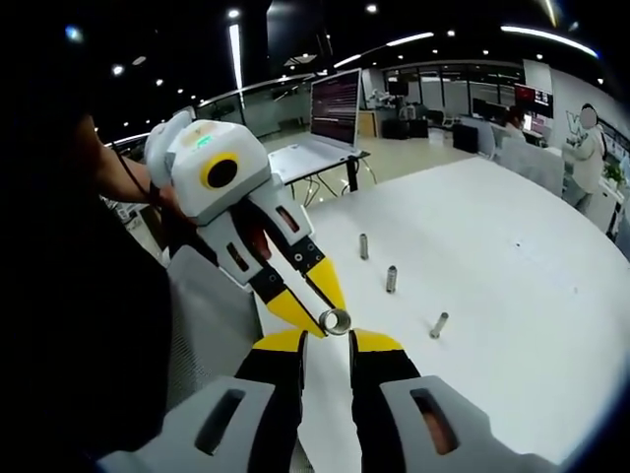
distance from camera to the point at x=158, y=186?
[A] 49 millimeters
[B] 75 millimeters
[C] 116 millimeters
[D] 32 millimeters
[C]
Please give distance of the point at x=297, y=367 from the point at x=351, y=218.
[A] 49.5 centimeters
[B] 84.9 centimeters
[A]
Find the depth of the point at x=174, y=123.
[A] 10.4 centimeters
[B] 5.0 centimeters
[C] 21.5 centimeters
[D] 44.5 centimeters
[A]
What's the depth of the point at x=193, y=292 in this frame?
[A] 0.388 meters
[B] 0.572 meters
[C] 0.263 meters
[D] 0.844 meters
[C]
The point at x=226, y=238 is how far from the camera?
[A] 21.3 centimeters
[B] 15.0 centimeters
[B]
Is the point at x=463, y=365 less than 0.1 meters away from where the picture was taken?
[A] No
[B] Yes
[A]
